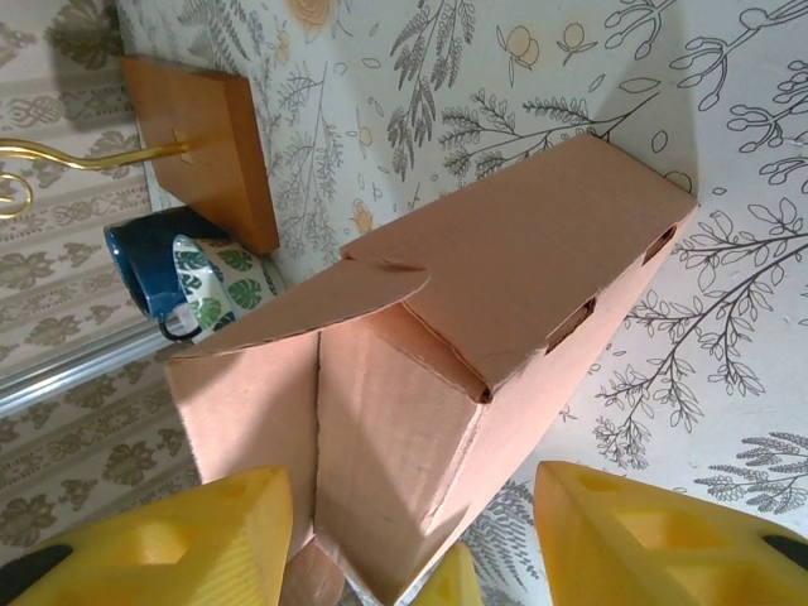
1. What is the lateral distance, with direction, from the gripper tips to the blue mug (millimetres)?
It comes to 221 mm to the left.
2. What move in the gripper's own frame would carry the fingertips to the box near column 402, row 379 (millimetres)?
You'd move 2 mm to the left, 17 mm up and 12 mm forward.
3. How far forward is the blue mug, measured from the fingertips along where the gripper points (millimetres)?
Approx. 321 mm.
